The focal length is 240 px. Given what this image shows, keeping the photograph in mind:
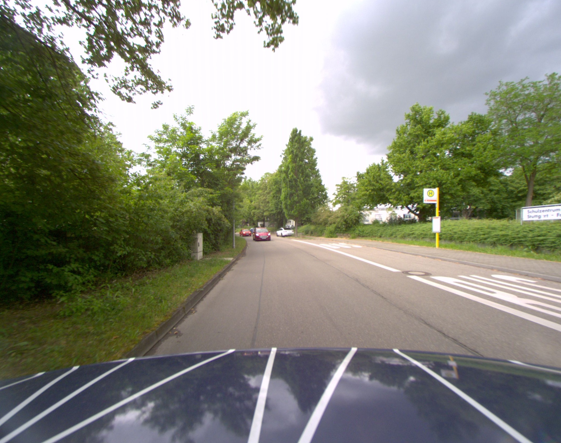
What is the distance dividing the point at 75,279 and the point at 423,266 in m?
10.9

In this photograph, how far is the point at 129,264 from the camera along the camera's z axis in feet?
17.2

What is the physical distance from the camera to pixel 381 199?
933 inches

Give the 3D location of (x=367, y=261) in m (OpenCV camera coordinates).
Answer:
(4.06, 1.86, 11.16)

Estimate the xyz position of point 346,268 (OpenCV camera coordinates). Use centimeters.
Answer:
(255, 187, 929)

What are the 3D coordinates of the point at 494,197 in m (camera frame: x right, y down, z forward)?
(51.55, -5.75, 58.79)

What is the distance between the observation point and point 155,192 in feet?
18.5

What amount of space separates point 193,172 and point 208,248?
13.0ft

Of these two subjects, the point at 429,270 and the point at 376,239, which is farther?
the point at 376,239

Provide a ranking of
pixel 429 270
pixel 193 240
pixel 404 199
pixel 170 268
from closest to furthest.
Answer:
pixel 170 268 → pixel 429 270 → pixel 193 240 → pixel 404 199

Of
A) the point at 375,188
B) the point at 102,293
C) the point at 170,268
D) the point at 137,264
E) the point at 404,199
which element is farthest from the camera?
the point at 375,188

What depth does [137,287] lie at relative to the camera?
17.8ft

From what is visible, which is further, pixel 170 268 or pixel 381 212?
pixel 381 212

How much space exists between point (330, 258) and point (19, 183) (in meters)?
11.3

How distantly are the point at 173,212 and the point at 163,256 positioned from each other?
185 cm

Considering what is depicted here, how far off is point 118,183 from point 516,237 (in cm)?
1478

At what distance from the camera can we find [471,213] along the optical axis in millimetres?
66076

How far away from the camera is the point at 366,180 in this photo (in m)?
22.5

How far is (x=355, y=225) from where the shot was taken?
25345 mm

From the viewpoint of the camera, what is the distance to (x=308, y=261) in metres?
11.4

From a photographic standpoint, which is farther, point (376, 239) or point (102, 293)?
point (376, 239)

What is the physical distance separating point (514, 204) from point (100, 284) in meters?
84.7

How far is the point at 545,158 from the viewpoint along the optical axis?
17.0 metres
